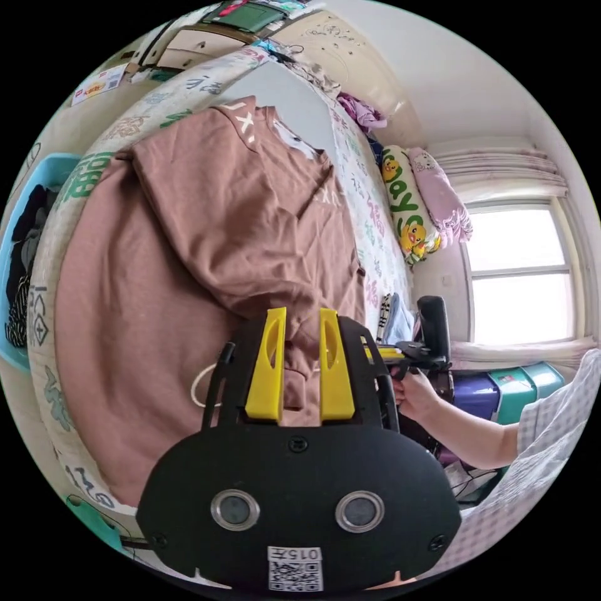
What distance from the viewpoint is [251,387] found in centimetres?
7.0

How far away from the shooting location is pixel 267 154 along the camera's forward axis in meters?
0.262

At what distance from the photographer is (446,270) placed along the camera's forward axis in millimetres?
1235

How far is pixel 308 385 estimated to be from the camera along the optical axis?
11.67 inches

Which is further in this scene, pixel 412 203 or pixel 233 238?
pixel 412 203

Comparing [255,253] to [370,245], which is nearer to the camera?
[255,253]

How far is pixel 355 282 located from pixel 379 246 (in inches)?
13.48

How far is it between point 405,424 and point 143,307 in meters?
1.340

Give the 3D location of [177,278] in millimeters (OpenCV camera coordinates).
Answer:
(-136, -31, 162)

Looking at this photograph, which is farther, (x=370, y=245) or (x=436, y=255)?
(x=436, y=255)

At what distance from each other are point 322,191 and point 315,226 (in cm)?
10.9

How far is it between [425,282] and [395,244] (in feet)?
2.115

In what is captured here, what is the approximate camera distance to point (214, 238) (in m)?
0.196

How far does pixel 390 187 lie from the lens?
1005 mm

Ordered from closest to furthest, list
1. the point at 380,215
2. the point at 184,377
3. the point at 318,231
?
the point at 184,377 < the point at 318,231 < the point at 380,215

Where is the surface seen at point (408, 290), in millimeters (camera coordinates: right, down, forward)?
(852, -130, 1258)

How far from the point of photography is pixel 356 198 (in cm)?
58.5

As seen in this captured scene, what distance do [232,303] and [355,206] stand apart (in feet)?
1.899

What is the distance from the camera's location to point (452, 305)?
1190 mm

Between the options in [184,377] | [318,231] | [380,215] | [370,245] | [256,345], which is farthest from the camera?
[380,215]

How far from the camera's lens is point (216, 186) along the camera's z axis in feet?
0.640

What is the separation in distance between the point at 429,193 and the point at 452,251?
681mm

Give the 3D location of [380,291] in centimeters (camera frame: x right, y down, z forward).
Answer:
(31.2, -5.9, 65.6)
